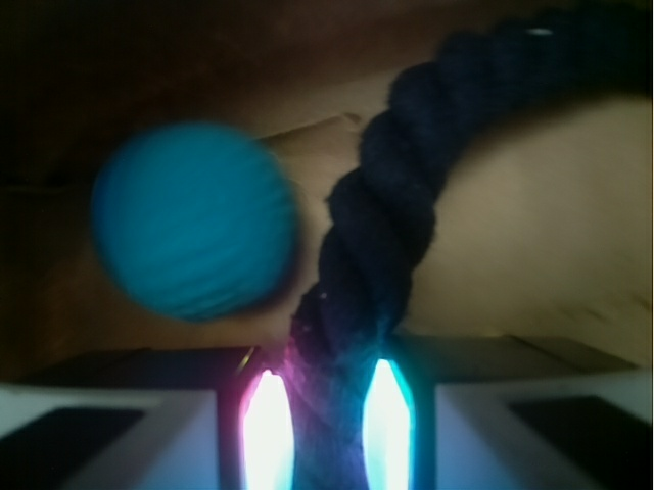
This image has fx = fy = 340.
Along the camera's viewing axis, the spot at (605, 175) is 0.068 metres out.
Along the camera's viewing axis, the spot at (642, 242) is 0.064 metres out.
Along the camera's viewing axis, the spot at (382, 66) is 0.079 metres out.
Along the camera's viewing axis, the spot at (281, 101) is 0.085 metres out.
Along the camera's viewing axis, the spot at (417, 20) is 0.074 metres out.
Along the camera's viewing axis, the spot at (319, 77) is 0.082 metres out.
